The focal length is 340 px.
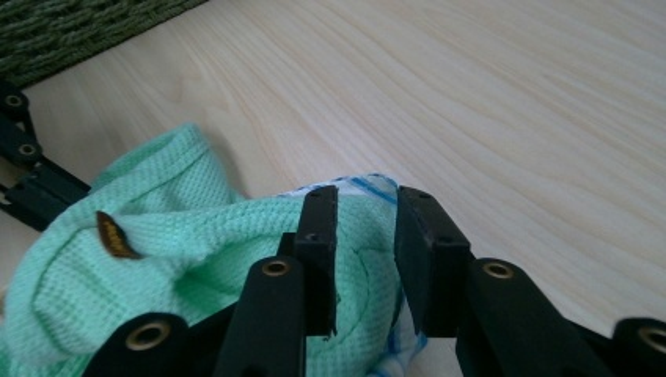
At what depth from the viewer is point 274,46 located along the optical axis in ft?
0.810

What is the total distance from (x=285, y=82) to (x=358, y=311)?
16.9cm

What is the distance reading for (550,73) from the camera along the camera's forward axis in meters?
0.212

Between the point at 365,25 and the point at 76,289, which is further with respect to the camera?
the point at 365,25

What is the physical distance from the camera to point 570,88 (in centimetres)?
20.4

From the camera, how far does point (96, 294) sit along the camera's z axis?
0.110 m

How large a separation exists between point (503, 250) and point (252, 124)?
156mm

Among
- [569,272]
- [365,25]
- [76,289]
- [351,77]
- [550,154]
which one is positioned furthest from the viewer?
[365,25]

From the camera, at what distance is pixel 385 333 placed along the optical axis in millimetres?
105

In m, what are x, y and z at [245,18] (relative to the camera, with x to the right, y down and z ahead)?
(-0.068, -0.134, 0.268)

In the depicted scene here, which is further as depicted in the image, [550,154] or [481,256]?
[550,154]

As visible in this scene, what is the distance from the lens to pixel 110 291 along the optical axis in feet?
0.361

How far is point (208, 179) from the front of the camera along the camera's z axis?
173 mm

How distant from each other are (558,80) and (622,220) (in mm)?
93

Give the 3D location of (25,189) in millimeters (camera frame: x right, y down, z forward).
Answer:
(-135, 1, 150)

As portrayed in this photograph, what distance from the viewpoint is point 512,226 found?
0.166 meters

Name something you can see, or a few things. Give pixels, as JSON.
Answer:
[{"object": "green cloth", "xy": [365, 236]}]
